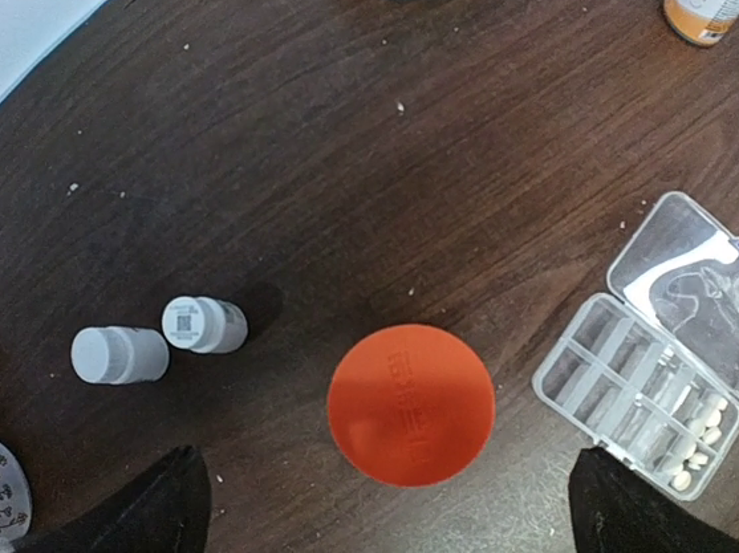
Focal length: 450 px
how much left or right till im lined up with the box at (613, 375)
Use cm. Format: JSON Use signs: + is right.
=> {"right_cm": 12.0}
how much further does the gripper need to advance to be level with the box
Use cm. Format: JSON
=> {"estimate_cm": 10.4}
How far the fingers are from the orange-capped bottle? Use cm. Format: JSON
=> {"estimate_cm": 3.7}
